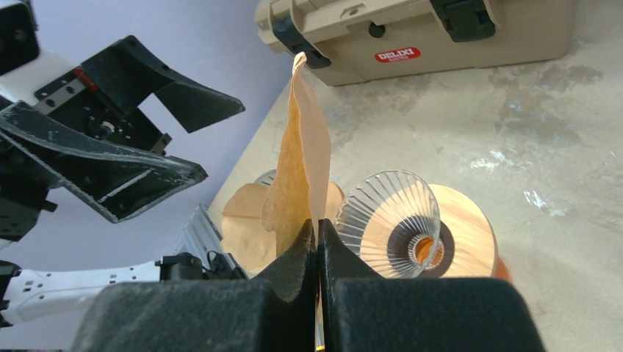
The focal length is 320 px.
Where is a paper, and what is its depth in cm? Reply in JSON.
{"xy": [294, 202], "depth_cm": 14.3}
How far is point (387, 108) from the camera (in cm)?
55.8
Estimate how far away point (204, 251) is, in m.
0.746
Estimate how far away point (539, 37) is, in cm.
37.3
